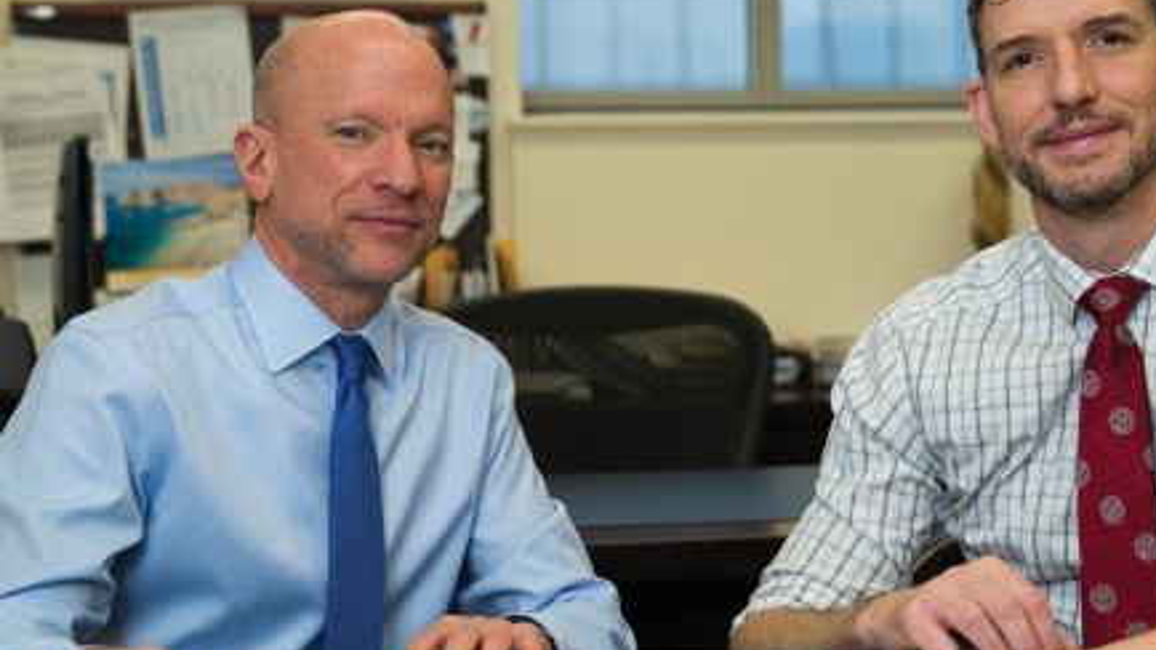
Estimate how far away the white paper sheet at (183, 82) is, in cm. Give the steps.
Edge pixels: (189, 7), (189, 156)
Real size ≈ 29.5 cm
Apparent size = 156 − 7 = 149 px
Focal length ≈ 2140 px
Distance from the camera = focal length × real size / apparent size = 2140 × 29.5 / 149 = 423.7 cm
